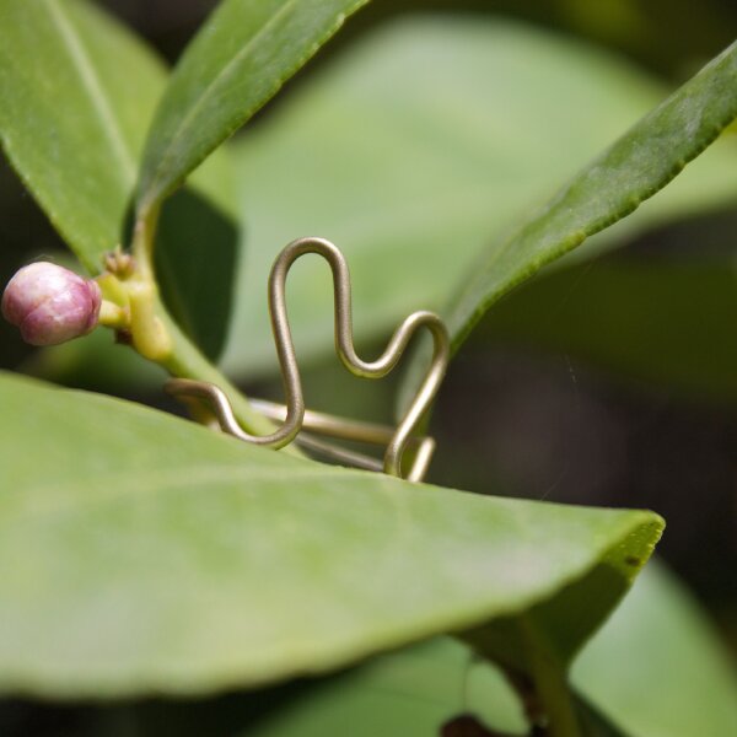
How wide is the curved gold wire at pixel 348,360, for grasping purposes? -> About 0.02 metres.
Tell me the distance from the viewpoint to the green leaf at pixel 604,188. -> About 0.16 metres.
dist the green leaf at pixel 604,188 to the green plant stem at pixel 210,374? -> About 0.04 metres.
